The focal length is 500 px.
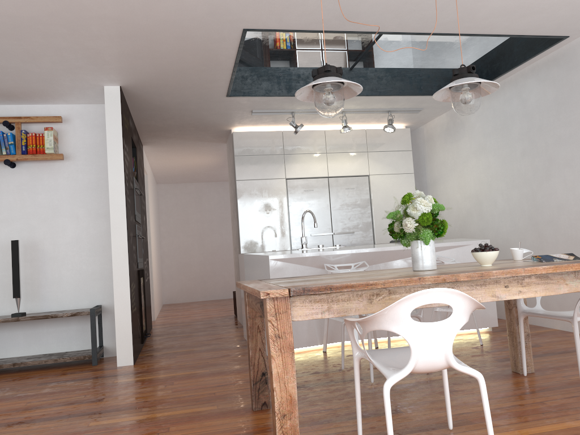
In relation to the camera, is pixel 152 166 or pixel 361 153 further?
pixel 152 166

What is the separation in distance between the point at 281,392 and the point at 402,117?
5.00m

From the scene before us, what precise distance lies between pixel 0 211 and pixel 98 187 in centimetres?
91

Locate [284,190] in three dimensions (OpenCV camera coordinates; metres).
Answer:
(-0.07, -0.34, 6.37)

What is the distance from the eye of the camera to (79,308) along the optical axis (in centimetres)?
486

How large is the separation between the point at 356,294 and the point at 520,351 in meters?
1.64

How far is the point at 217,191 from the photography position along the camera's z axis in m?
10.8

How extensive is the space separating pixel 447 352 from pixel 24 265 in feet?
13.9

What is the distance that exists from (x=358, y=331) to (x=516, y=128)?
3737mm

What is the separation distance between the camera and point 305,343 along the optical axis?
4.37 metres

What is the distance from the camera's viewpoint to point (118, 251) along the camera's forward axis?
4.46 metres

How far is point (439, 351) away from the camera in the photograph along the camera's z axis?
6.45 feet

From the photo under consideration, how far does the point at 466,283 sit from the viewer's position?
236cm

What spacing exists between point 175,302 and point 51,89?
657 cm

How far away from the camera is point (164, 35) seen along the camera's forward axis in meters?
3.62

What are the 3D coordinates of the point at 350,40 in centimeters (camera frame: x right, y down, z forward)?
(56, -165, 467)

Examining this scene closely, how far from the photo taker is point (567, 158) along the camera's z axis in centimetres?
441

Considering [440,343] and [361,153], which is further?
[361,153]

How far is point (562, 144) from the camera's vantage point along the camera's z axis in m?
4.45

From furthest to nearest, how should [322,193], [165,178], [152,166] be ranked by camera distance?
[165,178]
[152,166]
[322,193]

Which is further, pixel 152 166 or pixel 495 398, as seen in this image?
pixel 152 166

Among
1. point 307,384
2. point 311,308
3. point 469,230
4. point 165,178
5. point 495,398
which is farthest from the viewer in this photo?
point 165,178

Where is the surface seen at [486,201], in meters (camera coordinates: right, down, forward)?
(2.20, -0.17, 5.62)
